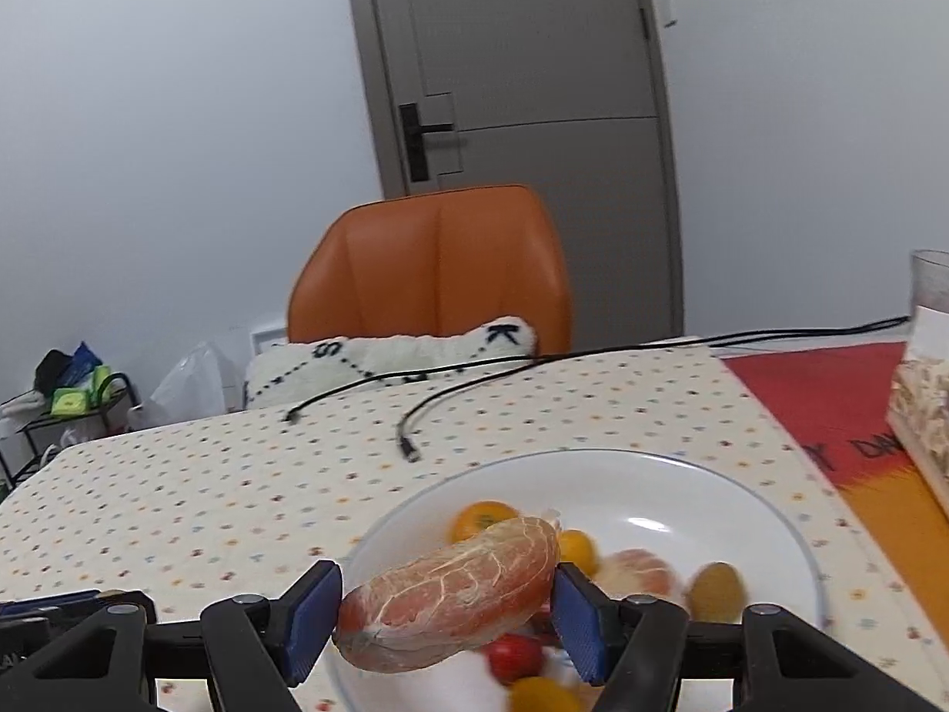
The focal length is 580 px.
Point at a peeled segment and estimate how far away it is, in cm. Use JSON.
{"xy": [438, 606], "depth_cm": 11.8}
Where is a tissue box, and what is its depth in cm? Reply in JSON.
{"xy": [938, 429], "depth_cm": 26.5}
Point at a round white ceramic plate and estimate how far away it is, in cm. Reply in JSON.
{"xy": [673, 509], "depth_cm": 27.9}
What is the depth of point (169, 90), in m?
1.40
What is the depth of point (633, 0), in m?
1.30
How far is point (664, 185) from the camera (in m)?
1.57
